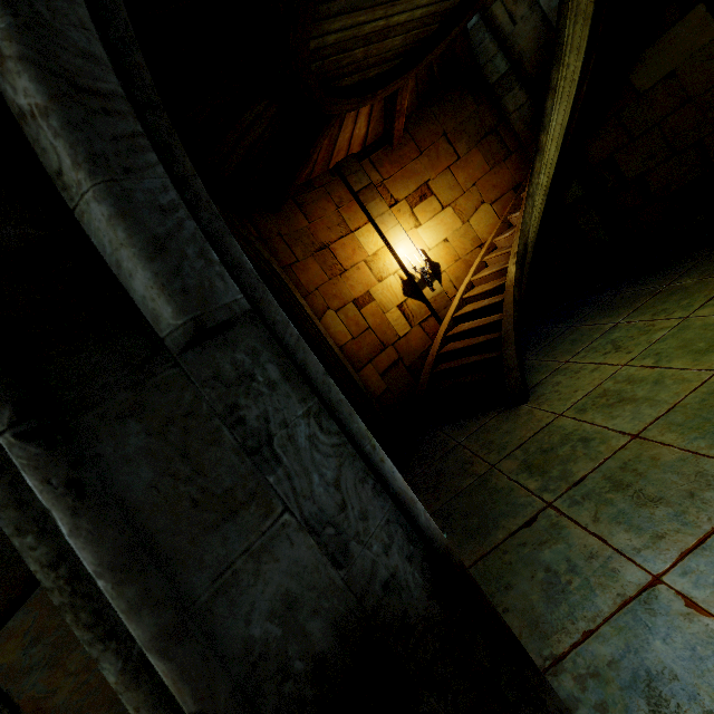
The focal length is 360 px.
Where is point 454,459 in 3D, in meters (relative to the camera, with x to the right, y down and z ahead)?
(1.47, 1.54, 5.38)

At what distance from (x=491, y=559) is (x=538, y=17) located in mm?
9222

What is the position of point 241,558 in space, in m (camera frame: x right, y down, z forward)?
(-0.22, 0.39, 0.69)

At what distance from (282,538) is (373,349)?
6.92m

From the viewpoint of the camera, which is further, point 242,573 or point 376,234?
point 376,234

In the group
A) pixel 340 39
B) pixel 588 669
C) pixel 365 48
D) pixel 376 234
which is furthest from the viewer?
pixel 376 234

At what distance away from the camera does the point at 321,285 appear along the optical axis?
7.40 m

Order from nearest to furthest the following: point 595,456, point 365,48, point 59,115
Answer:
point 59,115 → point 595,456 → point 365,48

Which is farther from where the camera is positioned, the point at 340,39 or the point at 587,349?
the point at 587,349

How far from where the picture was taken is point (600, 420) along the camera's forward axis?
412cm

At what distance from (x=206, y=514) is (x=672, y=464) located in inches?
152

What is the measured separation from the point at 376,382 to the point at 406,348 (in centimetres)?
125

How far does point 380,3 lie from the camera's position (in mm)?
4188

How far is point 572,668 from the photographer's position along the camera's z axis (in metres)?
2.24

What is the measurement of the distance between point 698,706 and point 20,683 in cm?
294

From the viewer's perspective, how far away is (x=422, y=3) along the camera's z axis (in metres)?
4.64

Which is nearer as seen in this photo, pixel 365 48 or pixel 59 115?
pixel 59 115

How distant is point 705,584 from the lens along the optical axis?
7.23 feet

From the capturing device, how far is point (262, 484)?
77 cm

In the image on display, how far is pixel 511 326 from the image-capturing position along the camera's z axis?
592 centimetres

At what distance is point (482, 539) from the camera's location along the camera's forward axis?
3641 mm

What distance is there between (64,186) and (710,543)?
3.71 meters

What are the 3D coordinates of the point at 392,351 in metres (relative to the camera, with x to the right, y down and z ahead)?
(0.78, -0.11, 7.90)
